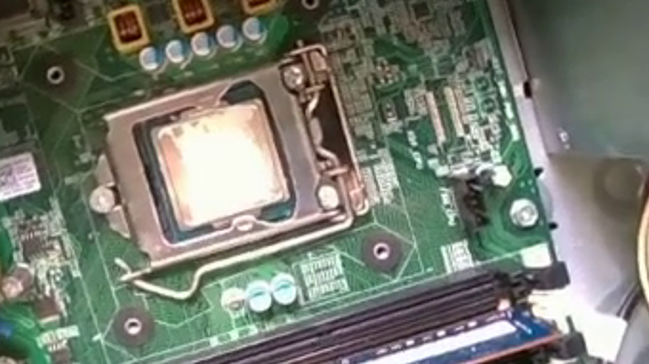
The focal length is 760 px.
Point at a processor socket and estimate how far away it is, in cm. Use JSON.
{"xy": [231, 164], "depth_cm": 21.1}
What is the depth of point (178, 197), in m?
0.211
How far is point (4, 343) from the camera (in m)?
0.216
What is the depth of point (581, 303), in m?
0.232
